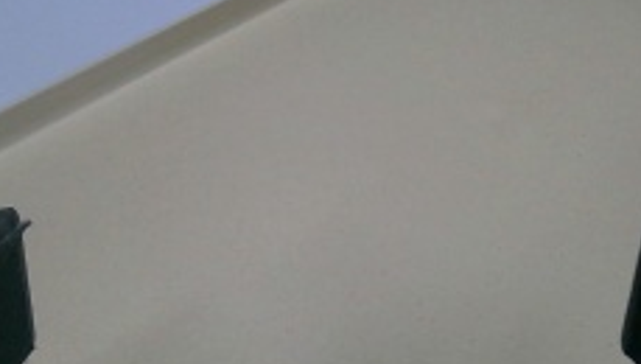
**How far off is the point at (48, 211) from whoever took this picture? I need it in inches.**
7.7 in.

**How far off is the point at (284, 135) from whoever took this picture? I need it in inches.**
8.8 in.

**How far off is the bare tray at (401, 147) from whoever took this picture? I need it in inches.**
8.7 in.

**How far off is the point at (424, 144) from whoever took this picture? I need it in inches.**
8.7 in.

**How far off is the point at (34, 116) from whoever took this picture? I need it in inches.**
8.8 in.

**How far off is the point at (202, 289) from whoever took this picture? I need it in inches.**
6.9 in.

